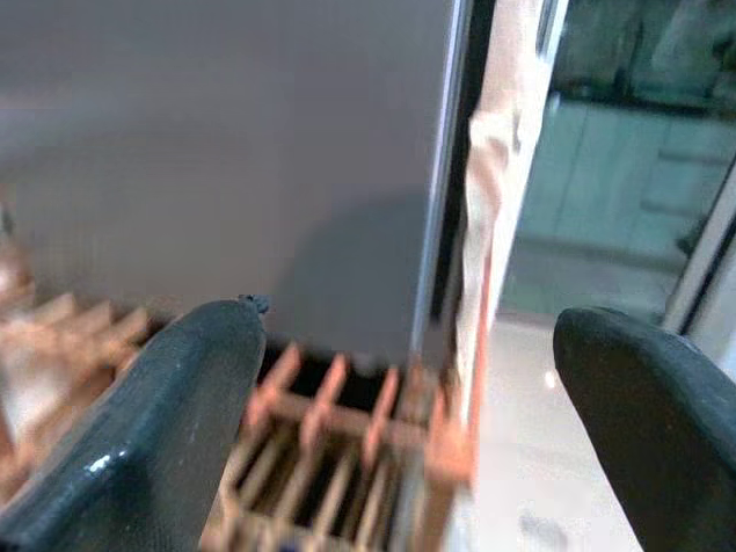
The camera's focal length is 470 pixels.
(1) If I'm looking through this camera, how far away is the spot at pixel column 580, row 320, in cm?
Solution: about 9.4 cm
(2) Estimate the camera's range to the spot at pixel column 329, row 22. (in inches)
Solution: about 12.7 in
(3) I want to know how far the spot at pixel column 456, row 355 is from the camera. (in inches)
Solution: about 15.8 in
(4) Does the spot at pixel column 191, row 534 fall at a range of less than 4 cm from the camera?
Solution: no
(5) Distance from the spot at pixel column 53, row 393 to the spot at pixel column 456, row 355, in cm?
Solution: about 44.2 cm
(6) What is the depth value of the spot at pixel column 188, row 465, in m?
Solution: about 0.066 m
